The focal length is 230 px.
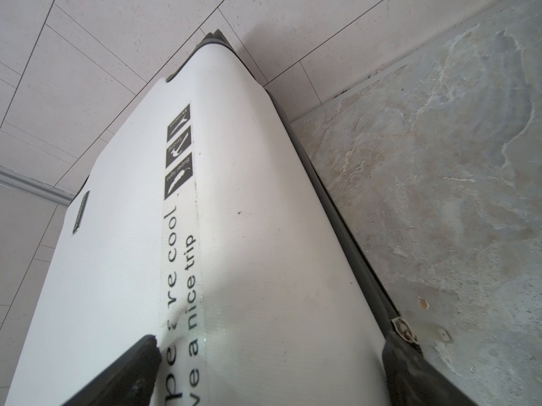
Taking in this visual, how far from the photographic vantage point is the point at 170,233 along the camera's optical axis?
12.8 centimetres

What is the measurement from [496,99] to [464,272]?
182 millimetres

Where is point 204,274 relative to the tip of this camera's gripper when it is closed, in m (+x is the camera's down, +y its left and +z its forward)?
(-0.027, 0.025, 0.007)

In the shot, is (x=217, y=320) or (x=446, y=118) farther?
(x=446, y=118)

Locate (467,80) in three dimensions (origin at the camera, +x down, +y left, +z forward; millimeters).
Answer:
(-134, -231, 287)

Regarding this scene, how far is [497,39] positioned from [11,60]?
690 millimetres

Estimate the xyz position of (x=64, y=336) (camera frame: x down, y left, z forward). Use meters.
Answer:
(0.096, 0.159, 0.164)

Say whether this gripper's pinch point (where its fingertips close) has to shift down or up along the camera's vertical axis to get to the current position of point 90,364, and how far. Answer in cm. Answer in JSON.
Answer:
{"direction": "down", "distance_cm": 3.0}

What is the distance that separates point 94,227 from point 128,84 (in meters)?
0.310

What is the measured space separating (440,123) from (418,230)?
0.422 ft

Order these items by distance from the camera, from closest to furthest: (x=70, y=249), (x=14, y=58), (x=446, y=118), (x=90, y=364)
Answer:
(x=90, y=364), (x=70, y=249), (x=446, y=118), (x=14, y=58)

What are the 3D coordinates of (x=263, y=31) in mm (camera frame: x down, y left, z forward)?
(-234, 13, 351)

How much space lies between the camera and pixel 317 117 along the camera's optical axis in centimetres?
41.1

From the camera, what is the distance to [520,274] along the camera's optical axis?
0.636 feet

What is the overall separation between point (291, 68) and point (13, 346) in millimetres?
862

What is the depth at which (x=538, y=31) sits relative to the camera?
0.267m

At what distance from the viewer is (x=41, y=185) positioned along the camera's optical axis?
2.075 feet

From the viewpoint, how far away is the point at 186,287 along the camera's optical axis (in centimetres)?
10.0

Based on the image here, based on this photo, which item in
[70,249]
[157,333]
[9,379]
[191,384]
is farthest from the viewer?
[9,379]

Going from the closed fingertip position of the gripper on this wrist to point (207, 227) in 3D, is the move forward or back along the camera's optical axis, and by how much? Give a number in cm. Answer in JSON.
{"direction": "forward", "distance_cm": 2.0}

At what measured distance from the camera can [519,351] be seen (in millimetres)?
176

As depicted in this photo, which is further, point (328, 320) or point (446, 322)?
point (446, 322)

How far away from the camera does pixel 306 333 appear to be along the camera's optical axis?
78 mm

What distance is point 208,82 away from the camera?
0.180m

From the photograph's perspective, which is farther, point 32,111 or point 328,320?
point 32,111

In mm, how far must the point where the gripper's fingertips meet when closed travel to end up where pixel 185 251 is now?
56

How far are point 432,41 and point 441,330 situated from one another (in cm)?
35.8
